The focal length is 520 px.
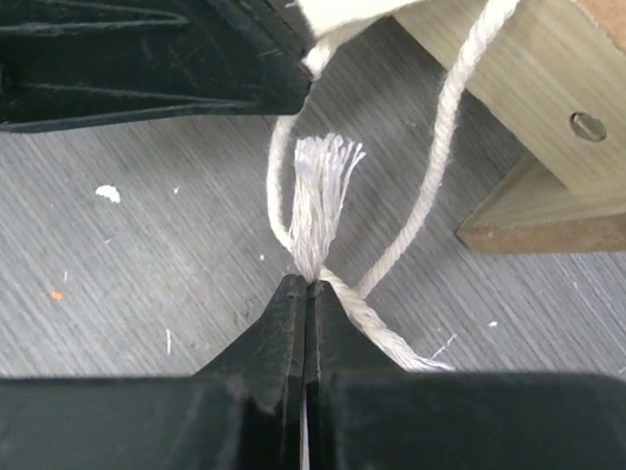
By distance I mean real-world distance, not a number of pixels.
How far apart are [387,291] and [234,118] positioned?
0.318 feet

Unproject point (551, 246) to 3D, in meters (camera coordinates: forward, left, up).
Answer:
(0.156, -0.072, -0.004)

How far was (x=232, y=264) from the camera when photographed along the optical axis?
0.214m

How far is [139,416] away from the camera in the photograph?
0.033 m

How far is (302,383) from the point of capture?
0.079m

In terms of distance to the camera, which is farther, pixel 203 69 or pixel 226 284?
pixel 226 284

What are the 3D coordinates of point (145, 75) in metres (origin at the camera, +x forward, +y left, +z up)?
(0.125, 0.041, 0.039)

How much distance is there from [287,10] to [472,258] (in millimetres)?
133

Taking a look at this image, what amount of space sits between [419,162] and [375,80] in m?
0.040

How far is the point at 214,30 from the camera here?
11.8 centimetres

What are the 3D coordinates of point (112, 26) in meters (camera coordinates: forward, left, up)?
(0.111, 0.043, 0.045)

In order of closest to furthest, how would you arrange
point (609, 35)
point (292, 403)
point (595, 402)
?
point (595, 402), point (292, 403), point (609, 35)

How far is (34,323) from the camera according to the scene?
207 mm

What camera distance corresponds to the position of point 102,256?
0.691 ft

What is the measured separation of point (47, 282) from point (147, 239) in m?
0.043

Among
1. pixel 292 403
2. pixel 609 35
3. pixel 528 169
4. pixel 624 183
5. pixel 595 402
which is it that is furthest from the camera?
pixel 528 169

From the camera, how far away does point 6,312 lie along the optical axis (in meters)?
0.207

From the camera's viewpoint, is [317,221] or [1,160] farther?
[1,160]

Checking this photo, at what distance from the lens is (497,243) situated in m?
0.191

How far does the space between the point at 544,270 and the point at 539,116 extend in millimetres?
107

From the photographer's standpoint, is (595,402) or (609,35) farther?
(609,35)

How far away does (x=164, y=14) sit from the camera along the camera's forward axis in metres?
0.114

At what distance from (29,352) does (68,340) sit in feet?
0.052
